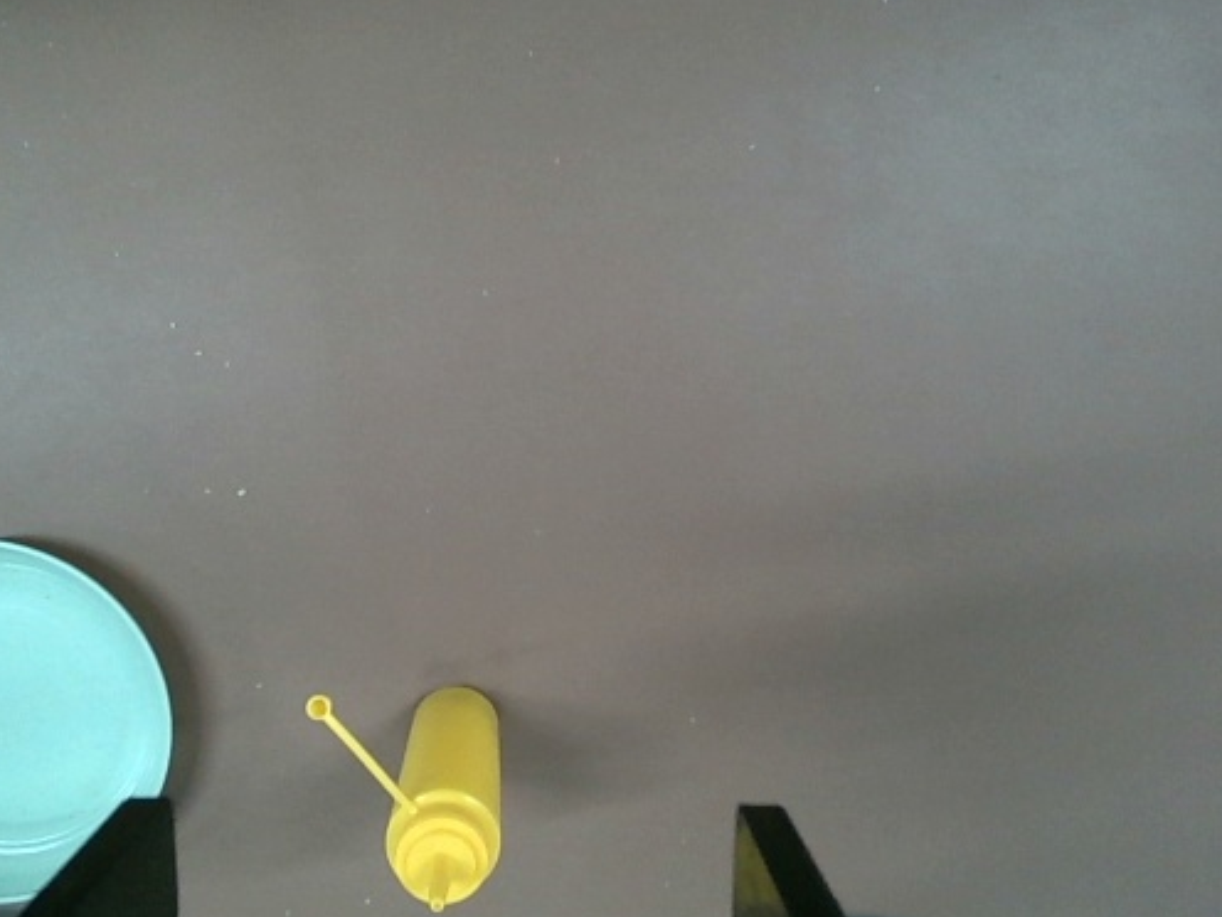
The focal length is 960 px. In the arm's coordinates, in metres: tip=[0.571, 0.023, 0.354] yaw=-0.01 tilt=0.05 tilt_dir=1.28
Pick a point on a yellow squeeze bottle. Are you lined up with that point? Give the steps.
Yellow squeeze bottle: pixel (442, 831)
Spot straight below the gripper: (494, 541)
Offset right in the image ≈ -0.021 m
Offset up in the image ≈ -0.099 m
Image right, in the arm's axes = (cos(yaw), sin(yaw)) = (cos(-0.01), sin(-0.01)) = (1.000, -0.010)
Image up, in the arm's axes = (-sin(yaw), cos(yaw)) = (0.010, 1.000)
Move = offset right × image right + offset up × image up = -0.021 × (1.000, -0.010) + (-0.099) × (0.010, 1.000) = (-0.022, -0.099) m
New position = tip + move = (0.571, 0.023) + (-0.022, -0.099) = (0.549, -0.076) m
Length of the move = √((-0.022)² + (-0.099)²) = 0.101 m
Lined up (within 0.02 m)? 0.101 ≥ 0.02, so no
